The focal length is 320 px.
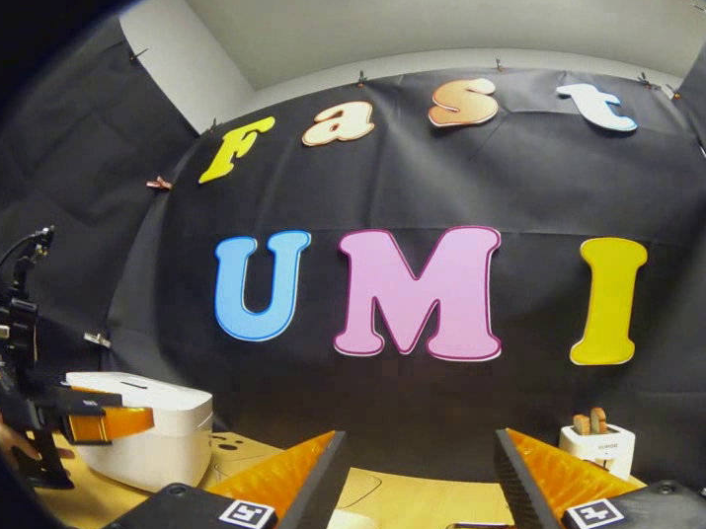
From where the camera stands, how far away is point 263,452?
2.215 feet

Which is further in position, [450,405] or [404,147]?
[404,147]

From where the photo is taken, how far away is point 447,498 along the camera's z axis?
1.445ft

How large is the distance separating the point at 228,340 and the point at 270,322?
0.16 meters

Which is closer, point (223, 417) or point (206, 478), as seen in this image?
point (206, 478)

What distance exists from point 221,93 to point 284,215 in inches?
84.15

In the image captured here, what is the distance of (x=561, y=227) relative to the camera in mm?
554

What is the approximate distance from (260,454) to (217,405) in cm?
22.6

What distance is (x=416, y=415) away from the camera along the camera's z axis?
593mm

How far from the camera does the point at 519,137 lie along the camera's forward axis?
681mm

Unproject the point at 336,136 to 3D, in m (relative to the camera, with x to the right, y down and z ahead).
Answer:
(-0.068, -0.442, 0.900)

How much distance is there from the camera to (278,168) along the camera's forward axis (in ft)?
3.01

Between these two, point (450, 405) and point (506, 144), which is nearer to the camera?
point (450, 405)

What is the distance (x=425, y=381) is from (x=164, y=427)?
0.51 metres

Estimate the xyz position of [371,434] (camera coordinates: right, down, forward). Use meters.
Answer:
(0.026, 0.437, 0.626)

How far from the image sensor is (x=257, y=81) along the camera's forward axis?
7.911 feet

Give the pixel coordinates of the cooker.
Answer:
(152, 432)

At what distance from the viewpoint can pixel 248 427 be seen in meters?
0.77
